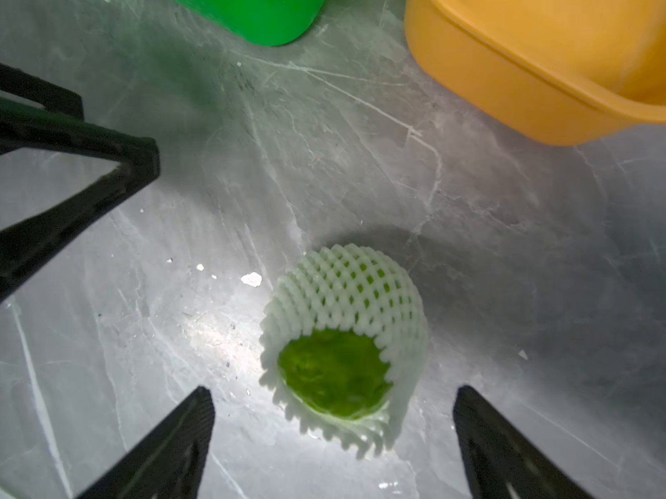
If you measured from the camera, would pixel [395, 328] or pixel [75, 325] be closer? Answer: pixel [395, 328]
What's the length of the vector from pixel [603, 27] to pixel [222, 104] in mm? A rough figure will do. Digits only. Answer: 248
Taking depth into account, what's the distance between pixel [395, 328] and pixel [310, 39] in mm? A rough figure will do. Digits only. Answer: 180
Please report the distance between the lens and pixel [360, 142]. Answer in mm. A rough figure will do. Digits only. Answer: 183
